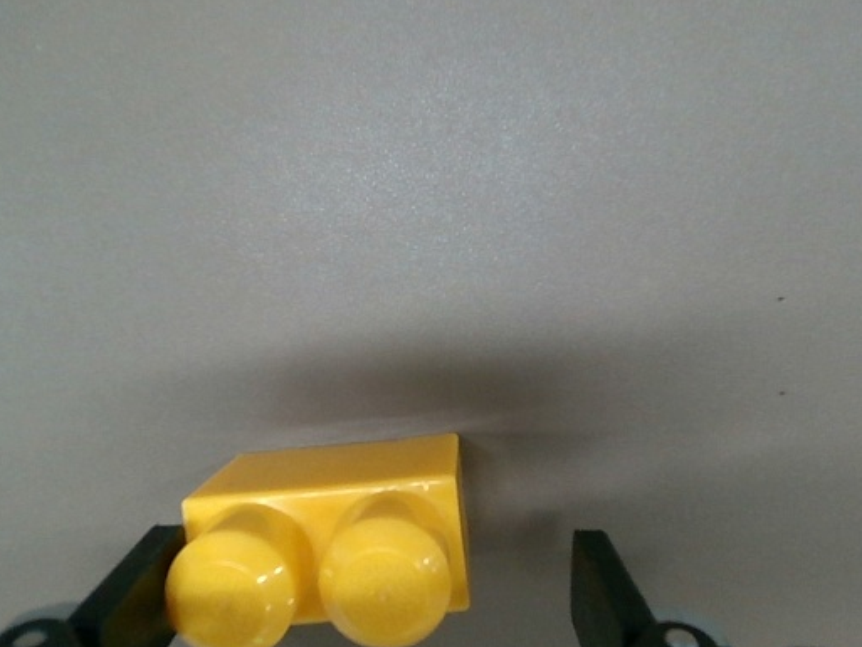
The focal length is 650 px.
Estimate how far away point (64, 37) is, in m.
0.180
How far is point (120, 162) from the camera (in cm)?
18.1
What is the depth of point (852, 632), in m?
0.176
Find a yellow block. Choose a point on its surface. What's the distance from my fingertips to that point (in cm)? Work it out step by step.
Where the fingertips would meet: at (382, 542), depth ≈ 16.4 cm
Yellow block: at (338, 547), depth ≈ 13.5 cm
Ahead = object depth - fingertip depth = 13.5 - 16.4 = -2.9 cm
Right of the fingertips ≈ -0.7 cm
Down from the fingertips ≈ -1.0 cm
Distance = √(ahead² + right² + down²) = √((-2.9)² + (-0.7)² + (-1.0)²) = 3.1 cm
